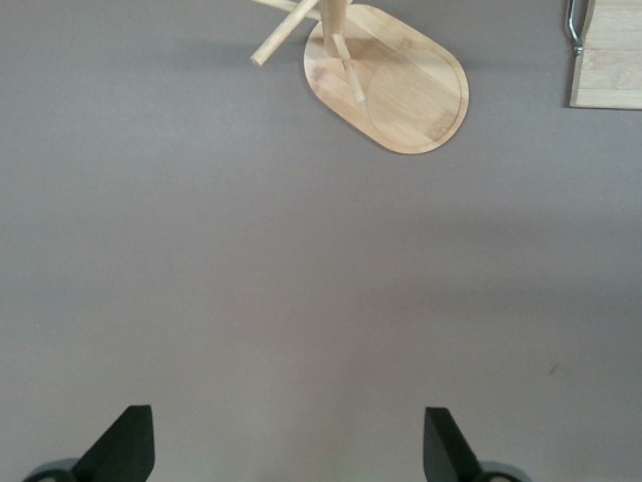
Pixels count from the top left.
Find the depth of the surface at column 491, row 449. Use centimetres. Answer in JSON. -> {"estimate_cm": 67.6}
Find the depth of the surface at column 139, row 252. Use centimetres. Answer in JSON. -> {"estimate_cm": 64.1}
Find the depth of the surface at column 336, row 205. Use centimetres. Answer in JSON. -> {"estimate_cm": 62.2}
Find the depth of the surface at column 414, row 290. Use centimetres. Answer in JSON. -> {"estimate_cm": 63.8}
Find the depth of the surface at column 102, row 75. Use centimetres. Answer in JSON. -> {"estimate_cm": 60.3}
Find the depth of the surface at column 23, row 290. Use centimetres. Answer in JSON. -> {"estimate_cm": 65.5}
